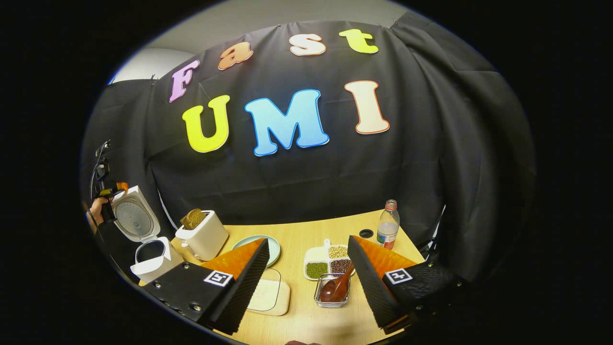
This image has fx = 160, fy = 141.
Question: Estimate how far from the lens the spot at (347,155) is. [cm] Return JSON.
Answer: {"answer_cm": 68.1}

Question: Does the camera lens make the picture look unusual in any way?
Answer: Yes, it's a fisheye view, with a rounded image surrounded by black at the edges.

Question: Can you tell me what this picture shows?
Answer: A fisheye view shows a gripper's two jaws over a wooden table with containers of food, a bottle and small appliances, in front of a black cloth backdrop with colorful letters.

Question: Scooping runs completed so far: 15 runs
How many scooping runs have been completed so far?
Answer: 15 runs

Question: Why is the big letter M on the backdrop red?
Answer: The letter M is actually blue, not red.

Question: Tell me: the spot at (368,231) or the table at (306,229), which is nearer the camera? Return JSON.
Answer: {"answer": "spot at (368,231)"}

